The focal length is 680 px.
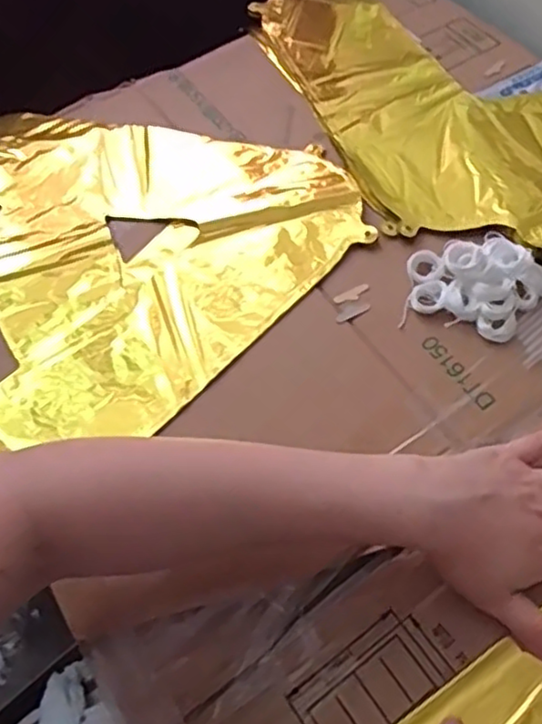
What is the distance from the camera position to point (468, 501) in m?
0.352

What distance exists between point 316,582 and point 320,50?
1.642 feet

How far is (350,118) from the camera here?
583 mm

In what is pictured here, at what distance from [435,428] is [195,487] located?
17.2 centimetres

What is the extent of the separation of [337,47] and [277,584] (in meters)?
0.509

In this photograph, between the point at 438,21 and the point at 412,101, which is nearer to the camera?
the point at 412,101

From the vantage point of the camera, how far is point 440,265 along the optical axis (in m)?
0.484

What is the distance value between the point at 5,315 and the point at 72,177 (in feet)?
0.473

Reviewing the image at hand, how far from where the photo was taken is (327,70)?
2.056 feet

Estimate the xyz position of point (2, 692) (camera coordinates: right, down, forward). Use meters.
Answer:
(-0.339, 0.418, 0.898)

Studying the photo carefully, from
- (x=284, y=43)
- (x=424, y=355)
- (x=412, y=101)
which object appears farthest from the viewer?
(x=284, y=43)

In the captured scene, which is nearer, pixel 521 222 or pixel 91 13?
pixel 521 222

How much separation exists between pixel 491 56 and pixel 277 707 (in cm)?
57.7

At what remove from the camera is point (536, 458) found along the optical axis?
15.54 inches

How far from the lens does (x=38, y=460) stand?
0.341 meters

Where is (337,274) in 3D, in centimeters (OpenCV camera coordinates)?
(5.0, -6.5, 49.8)

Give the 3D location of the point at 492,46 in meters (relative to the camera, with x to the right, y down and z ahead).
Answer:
(0.216, -0.307, 0.634)

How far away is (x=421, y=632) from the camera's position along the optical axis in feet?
1.235

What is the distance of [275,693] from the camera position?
0.375m

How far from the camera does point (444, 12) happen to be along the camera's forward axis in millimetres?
660

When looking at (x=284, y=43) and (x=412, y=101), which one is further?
(x=284, y=43)

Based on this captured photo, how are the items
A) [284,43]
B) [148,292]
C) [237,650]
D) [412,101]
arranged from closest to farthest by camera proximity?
[237,650] < [148,292] < [412,101] < [284,43]

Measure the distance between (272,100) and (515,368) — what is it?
0.335 m
